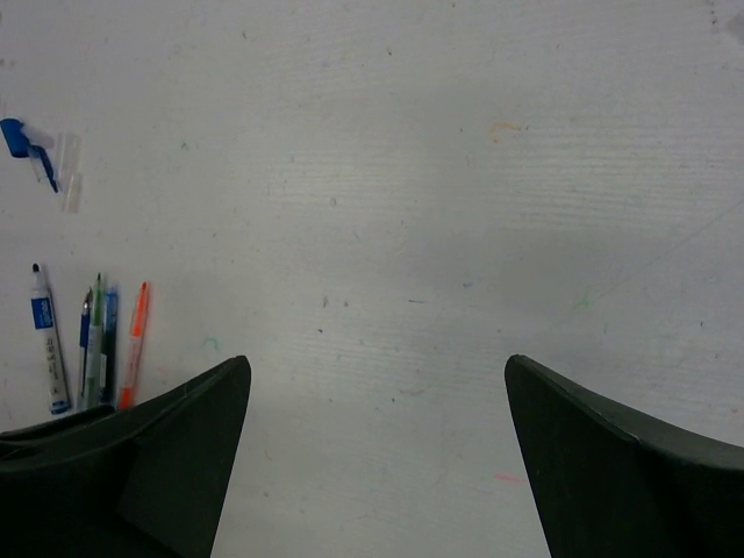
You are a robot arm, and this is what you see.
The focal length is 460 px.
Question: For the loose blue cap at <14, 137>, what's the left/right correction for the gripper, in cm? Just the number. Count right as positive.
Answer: -31.6

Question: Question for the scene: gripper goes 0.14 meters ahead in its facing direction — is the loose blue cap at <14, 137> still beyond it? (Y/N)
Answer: Y

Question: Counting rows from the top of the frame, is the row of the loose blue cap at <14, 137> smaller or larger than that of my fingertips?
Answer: smaller

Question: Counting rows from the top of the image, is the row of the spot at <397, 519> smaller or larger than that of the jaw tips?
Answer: larger

